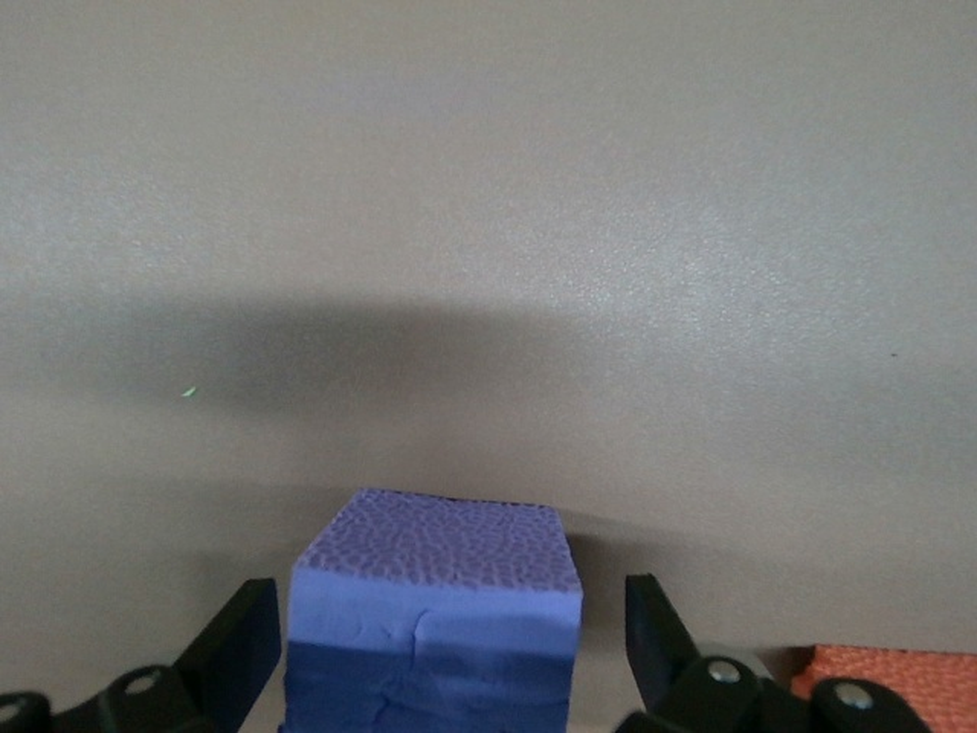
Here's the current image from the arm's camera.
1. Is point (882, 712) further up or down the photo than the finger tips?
down
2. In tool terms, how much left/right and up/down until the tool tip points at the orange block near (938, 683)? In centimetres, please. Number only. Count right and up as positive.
[+14, -3]
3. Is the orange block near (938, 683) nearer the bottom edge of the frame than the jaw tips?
yes
